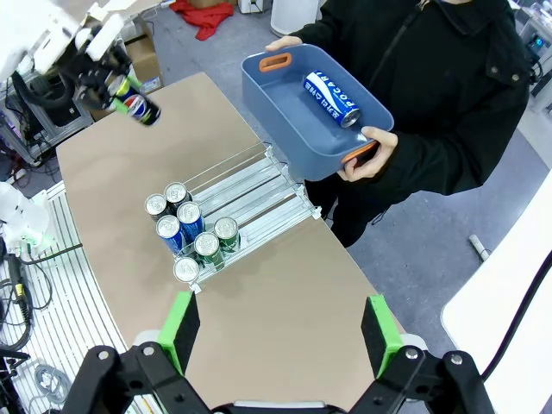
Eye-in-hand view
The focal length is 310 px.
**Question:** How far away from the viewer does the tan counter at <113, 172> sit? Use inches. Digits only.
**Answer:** 32.8

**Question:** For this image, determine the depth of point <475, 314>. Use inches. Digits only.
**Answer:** 28.7

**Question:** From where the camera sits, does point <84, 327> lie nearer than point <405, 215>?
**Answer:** Yes

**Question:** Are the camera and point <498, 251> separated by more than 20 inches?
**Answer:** Yes

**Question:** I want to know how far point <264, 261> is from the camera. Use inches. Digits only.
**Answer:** 29.8

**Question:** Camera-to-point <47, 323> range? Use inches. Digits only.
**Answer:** 29.8

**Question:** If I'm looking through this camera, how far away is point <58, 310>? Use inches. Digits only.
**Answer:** 30.7

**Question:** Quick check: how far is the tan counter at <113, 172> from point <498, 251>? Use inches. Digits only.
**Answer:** 48.3

